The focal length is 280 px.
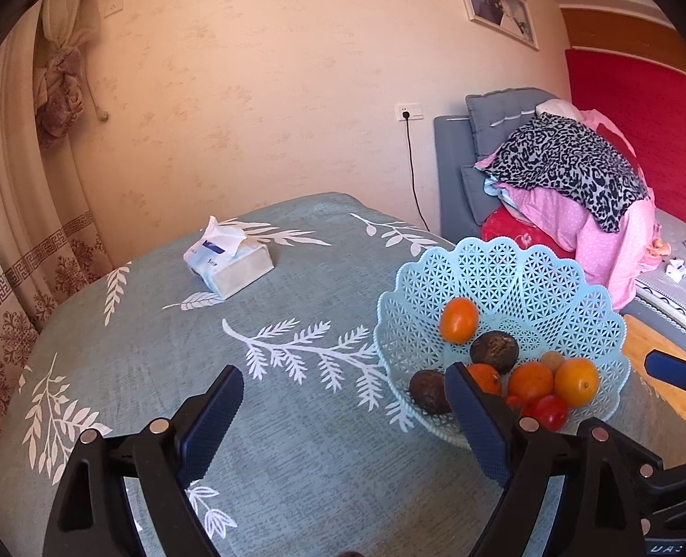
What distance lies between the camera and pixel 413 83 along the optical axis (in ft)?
3.895

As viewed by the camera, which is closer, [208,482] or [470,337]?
[208,482]

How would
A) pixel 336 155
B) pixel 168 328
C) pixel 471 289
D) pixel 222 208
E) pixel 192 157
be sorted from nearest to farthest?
pixel 471 289
pixel 168 328
pixel 192 157
pixel 222 208
pixel 336 155

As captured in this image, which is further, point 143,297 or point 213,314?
point 143,297

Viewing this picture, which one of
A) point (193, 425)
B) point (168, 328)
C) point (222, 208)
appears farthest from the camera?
point (222, 208)

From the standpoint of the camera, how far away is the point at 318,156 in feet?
3.799

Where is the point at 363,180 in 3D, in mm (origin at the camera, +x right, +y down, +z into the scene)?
(98, -474, 1304)

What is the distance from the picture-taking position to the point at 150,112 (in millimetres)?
749

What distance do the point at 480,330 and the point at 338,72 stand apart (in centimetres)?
125.6

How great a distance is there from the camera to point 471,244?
26.3cm

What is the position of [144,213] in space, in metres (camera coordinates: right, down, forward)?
(-0.790, -0.268, 0.898)

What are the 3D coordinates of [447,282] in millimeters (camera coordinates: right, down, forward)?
(103, 3, 265)

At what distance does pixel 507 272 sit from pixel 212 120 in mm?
1110

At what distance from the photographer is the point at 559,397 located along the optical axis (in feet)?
0.444

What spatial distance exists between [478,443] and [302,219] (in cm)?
49.4

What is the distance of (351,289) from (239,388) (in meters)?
0.238

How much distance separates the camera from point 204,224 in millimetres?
1044

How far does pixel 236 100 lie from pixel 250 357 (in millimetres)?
1062

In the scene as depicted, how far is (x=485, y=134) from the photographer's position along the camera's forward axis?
1.239 metres

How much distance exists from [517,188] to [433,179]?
19.92 inches

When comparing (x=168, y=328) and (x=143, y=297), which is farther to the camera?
(x=143, y=297)

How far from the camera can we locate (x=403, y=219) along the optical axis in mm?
1504

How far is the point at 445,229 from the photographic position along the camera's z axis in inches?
63.38
